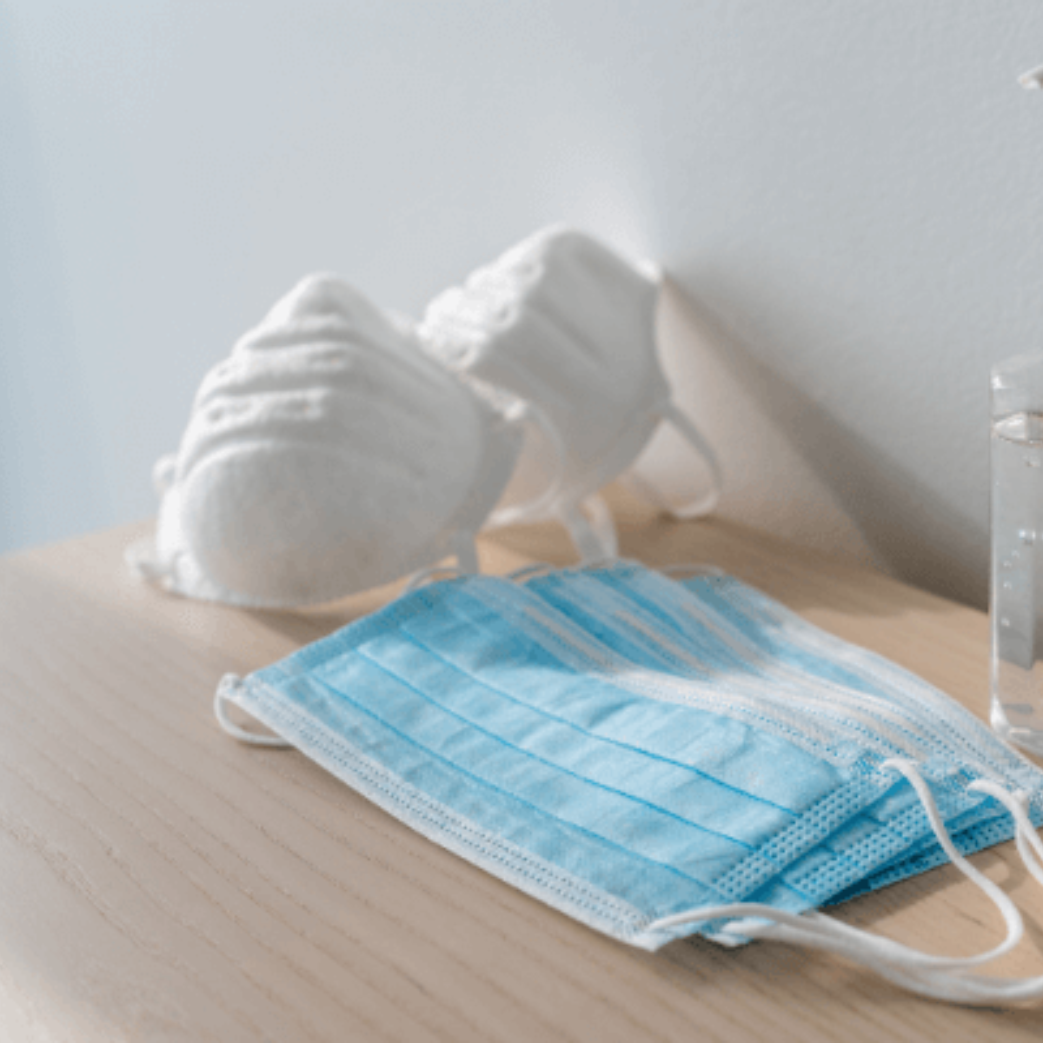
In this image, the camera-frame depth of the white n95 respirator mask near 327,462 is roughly 0.589 m.
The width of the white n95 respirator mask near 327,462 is 0.111 m.
